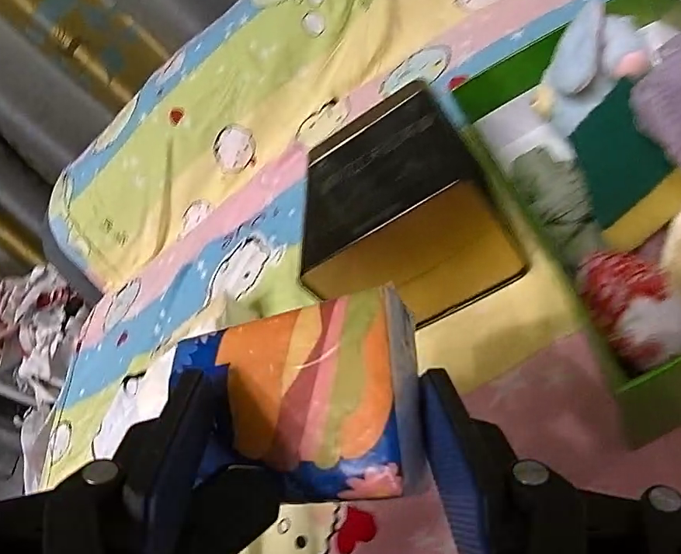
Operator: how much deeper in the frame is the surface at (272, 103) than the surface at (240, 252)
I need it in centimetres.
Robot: 12
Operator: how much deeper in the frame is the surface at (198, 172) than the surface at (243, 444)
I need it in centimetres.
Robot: 61
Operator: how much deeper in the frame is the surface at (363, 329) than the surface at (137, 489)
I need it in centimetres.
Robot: 4
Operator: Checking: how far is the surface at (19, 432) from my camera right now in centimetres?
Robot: 128
